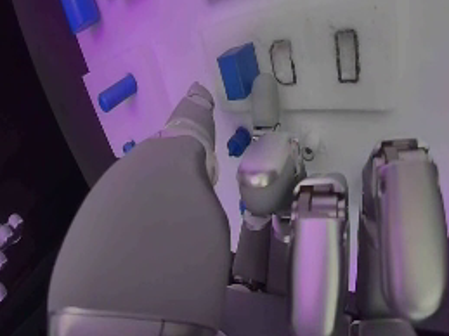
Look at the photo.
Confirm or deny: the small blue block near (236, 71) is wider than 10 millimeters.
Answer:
Yes
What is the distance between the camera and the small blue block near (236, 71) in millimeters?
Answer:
128 millimeters
